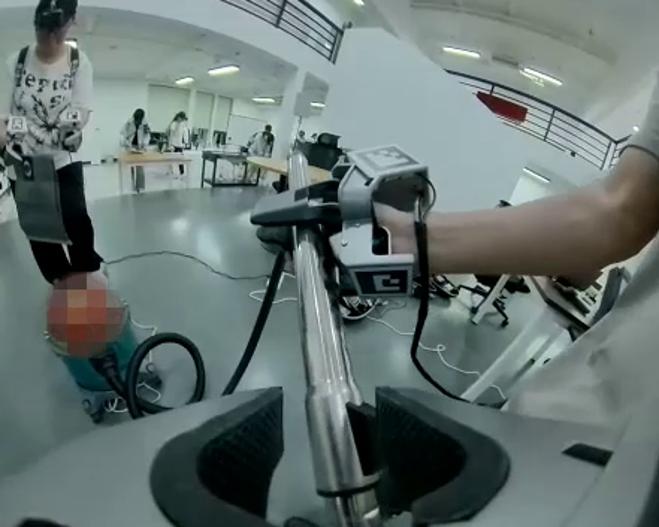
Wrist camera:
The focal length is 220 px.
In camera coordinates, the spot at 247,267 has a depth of 1.71 metres.
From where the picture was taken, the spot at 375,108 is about 3.71 metres away.
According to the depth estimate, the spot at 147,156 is 2.71 metres from the camera.
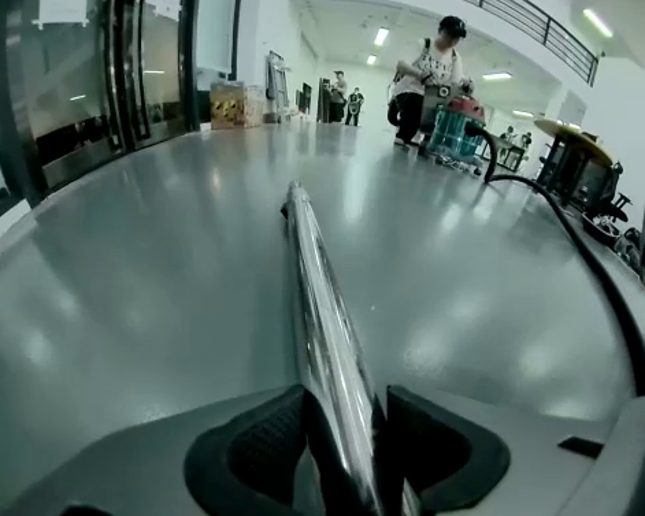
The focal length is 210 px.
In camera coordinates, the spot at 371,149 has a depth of 1.16 metres.
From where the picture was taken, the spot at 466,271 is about 0.29 metres away.
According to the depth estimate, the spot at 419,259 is 0.31 metres from the camera.
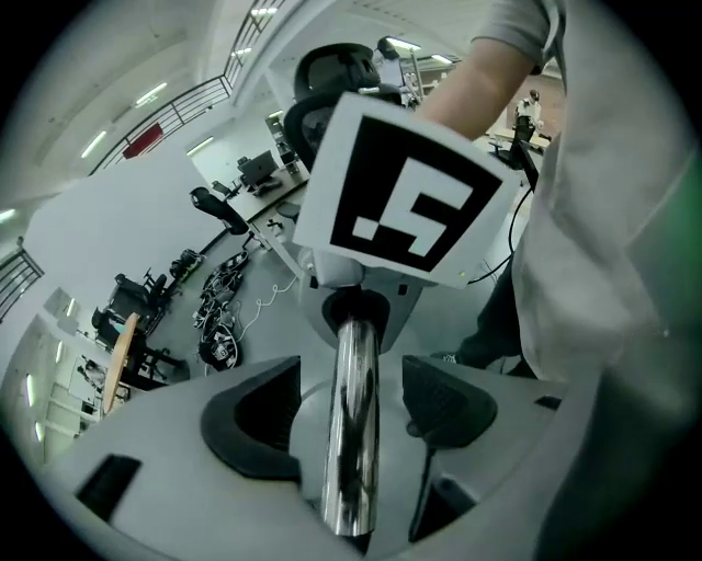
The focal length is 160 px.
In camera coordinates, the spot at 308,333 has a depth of 1.15 metres.
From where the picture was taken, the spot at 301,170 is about 1.05 metres away.
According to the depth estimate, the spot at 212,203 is 1.45 metres from the camera.
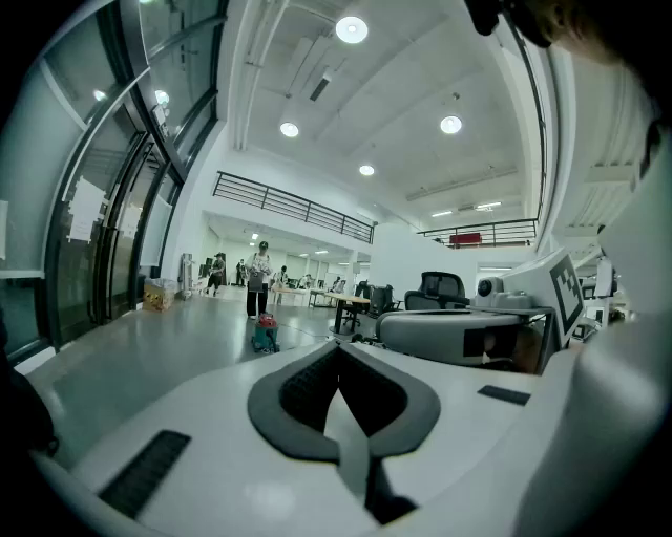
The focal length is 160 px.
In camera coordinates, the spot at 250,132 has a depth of 3.69 metres.
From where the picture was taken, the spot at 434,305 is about 0.91 metres away.
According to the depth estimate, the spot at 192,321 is 2.05 metres from the camera.
